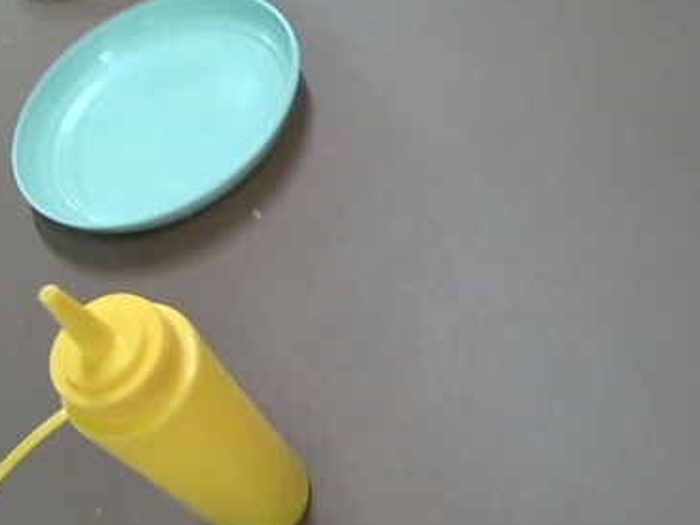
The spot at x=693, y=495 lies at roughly 11.5 inches from the camera.
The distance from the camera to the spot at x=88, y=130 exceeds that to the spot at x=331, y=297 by 4.4 inches.
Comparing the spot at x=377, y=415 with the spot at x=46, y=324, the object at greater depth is the spot at x=46, y=324.
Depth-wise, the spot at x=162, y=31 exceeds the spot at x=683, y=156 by 5.4 inches.
